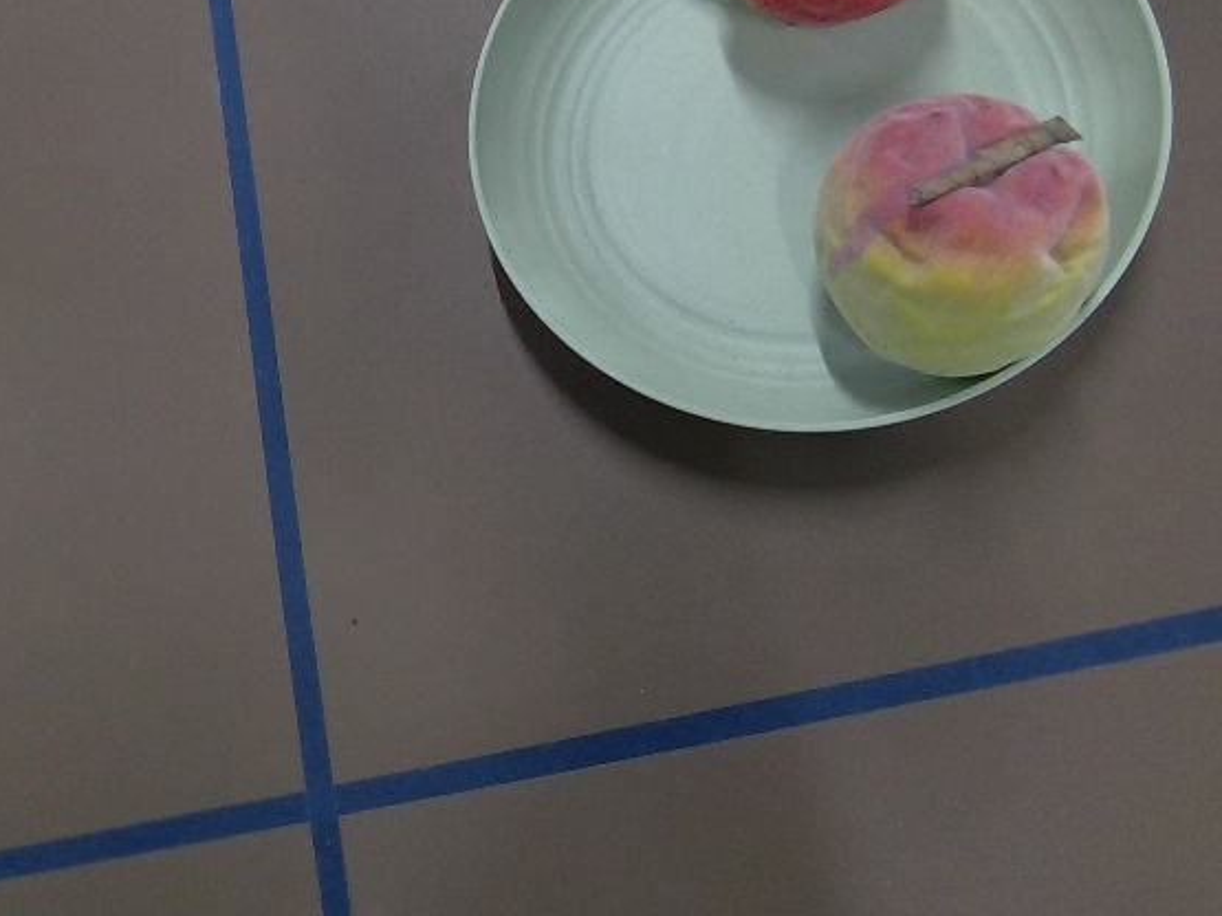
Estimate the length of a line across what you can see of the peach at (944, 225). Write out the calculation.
Physical span ≈ 8.1 cm
Edge pixels: (845, 144), (1066, 326)
Span in the image = √((1066 − 845)² + (326 − 144)²) = 286 px
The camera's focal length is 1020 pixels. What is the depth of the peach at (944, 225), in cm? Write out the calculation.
Distance from the camera = focal length × physical span ÷ span in the image = 1020 × 8.1 ÷ 286 = 28.9 cm
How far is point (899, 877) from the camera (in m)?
0.31
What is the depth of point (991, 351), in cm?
28.9
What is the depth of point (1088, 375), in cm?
33.2
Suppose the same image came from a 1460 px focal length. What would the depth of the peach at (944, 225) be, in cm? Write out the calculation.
Distance from the camera = focal length × physical span ÷ span in the image = 1460 × 8.1 ÷ 286 = 41.3 cm
